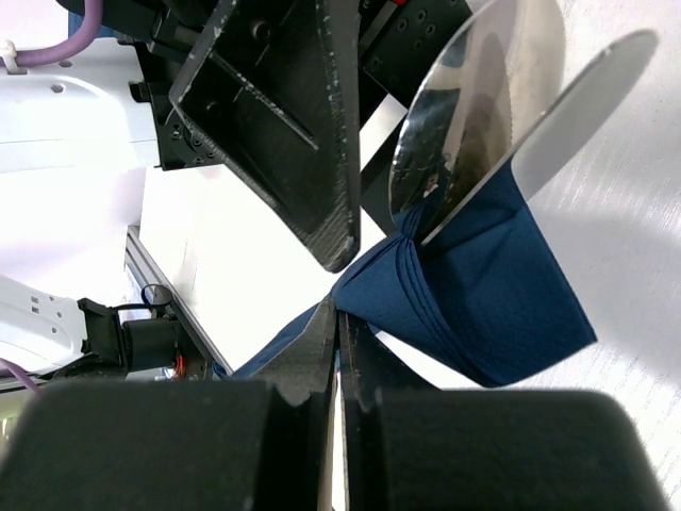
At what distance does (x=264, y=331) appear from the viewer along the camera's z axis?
1.243 feet

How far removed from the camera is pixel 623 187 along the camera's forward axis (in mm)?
165

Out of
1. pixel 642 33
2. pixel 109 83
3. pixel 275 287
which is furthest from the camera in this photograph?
pixel 275 287

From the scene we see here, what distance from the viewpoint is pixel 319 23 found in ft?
0.392

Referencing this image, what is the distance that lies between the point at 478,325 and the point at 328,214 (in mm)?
51

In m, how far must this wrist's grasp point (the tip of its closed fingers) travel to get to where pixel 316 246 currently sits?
0.037

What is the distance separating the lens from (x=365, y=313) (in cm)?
12.1

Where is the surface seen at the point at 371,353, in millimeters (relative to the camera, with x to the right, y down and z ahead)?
(7, 21, 95)

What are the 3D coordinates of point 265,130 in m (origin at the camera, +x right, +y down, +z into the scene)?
(-0.024, -0.042, 0.133)

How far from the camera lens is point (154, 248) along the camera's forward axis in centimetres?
63.4

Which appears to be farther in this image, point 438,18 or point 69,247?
point 69,247

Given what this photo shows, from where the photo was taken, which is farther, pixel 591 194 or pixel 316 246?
pixel 591 194

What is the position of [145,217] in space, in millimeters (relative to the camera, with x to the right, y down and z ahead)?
(-319, -70, 671)

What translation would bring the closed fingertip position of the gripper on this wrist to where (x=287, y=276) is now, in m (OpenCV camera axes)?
(-0.044, -0.005, 0.199)

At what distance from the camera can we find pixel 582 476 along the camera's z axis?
3.0 centimetres

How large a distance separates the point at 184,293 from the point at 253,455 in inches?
21.31

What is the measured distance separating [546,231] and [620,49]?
0.250ft

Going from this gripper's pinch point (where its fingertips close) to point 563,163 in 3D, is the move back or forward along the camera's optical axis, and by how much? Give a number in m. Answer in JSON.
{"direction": "forward", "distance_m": 0.032}

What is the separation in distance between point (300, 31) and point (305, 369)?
10.2 centimetres

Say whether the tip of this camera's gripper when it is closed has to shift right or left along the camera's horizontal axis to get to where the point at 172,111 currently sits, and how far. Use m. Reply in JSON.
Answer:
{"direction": "left", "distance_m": 0.093}

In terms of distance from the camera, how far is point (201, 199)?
49.0 centimetres

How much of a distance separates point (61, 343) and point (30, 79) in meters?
0.282

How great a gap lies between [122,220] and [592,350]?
2.478 ft

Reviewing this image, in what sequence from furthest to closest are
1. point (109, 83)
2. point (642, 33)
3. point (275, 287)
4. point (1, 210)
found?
point (1, 210) > point (275, 287) > point (109, 83) > point (642, 33)

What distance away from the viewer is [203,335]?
489mm

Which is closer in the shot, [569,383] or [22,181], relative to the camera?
[569,383]

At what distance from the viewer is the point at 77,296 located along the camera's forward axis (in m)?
0.740
